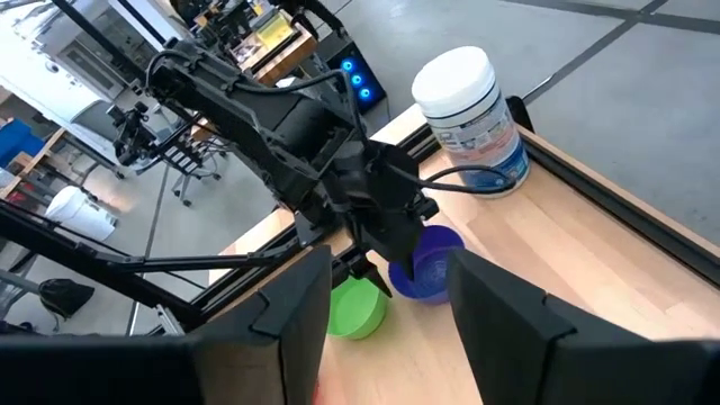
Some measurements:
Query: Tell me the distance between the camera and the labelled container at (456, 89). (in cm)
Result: approx. 45.0 cm
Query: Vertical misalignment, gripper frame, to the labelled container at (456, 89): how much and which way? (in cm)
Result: up: 2.8 cm
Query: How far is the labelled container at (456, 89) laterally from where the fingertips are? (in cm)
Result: right: 10.8 cm
